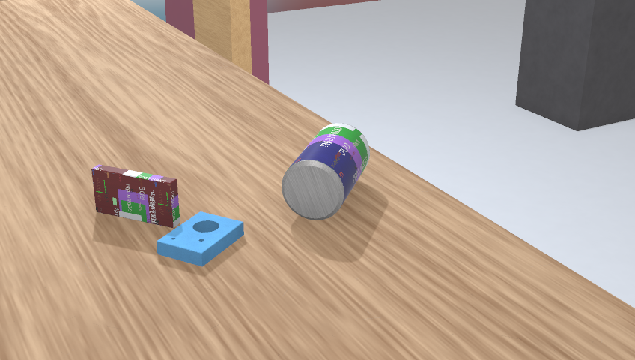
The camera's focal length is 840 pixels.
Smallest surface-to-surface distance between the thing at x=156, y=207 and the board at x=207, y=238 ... 18 millimeters
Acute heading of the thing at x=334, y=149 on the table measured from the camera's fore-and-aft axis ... 16°
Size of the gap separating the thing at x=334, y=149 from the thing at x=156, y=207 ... 104 millimeters
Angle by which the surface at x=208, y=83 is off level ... 0°
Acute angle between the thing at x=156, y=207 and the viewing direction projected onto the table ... 67°
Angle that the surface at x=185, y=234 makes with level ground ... 0°
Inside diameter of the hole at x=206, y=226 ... 26 millimeters
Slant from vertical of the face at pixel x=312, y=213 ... 0°
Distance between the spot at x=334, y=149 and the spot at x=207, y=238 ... 166 millimeters
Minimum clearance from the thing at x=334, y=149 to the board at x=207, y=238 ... 55 millimeters
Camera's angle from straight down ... 66°
